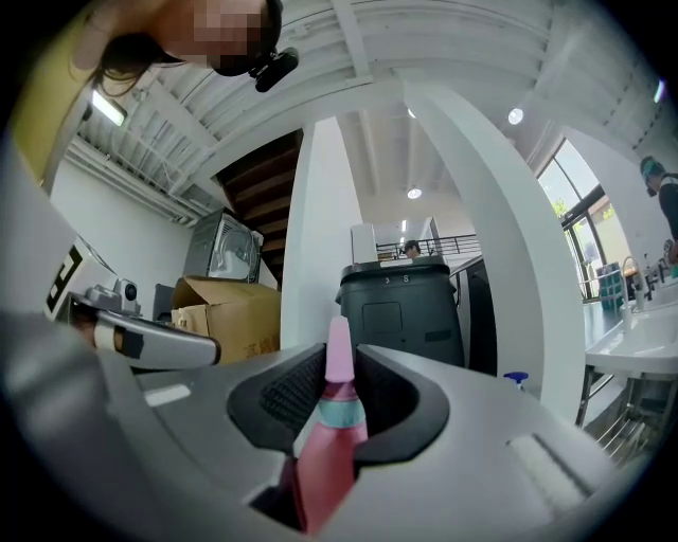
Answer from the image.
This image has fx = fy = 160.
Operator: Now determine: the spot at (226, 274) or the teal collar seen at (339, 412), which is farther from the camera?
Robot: the spot at (226, 274)
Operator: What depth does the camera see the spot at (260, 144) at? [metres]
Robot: 1.248 metres
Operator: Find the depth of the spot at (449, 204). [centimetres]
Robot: 555.8 centimetres
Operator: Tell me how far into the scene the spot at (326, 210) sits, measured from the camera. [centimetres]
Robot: 114.9 centimetres
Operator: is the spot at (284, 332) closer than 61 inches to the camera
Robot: yes
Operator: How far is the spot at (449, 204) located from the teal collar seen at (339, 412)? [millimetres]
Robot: 7568 millimetres
